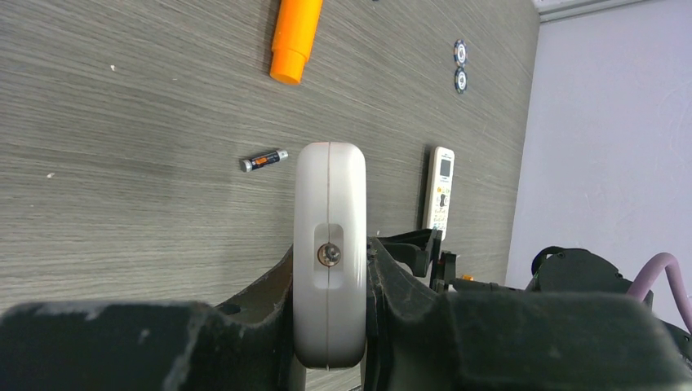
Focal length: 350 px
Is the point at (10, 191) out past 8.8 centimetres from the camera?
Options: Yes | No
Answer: Yes
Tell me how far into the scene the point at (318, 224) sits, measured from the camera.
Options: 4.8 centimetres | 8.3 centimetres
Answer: 8.3 centimetres
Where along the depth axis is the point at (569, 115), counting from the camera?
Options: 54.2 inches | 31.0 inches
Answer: 31.0 inches
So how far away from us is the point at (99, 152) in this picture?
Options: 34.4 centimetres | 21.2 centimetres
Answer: 21.2 centimetres
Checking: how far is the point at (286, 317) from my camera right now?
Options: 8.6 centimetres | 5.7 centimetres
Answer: 8.6 centimetres
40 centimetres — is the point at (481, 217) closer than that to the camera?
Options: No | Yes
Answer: No
